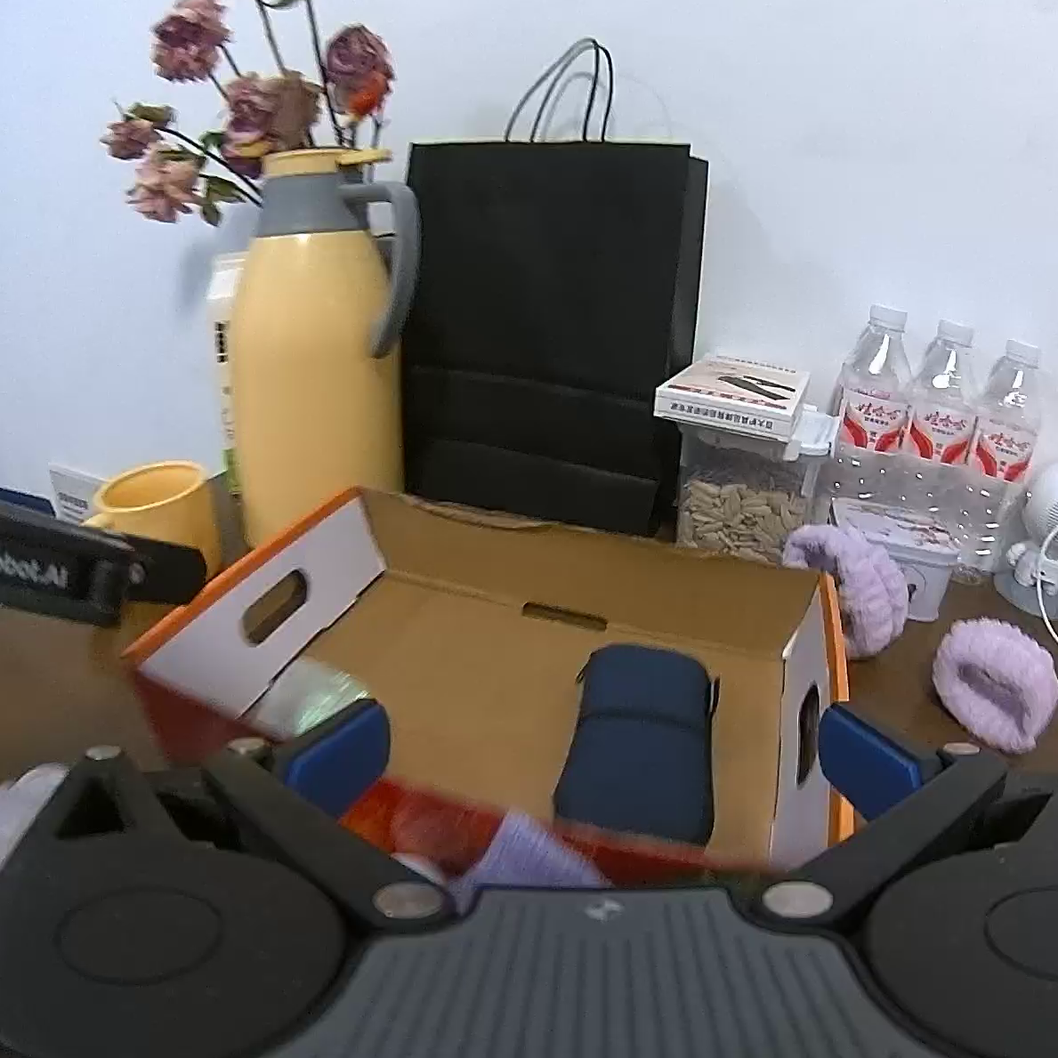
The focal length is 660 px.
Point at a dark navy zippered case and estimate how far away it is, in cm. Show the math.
Location: (641, 745)
Edges: (575, 728), (711, 753)
Size in pixels = sqrt((711 - 575)^2 + (753 - 728)^2) = 138 px
True size ≈ 6.8 cm
Depth = focal length * true size / size in pixels = 660 * 6.8 / 138 = 32.5 cm
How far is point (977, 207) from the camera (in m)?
0.456
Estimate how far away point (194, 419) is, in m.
0.813
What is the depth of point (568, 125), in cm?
52.8
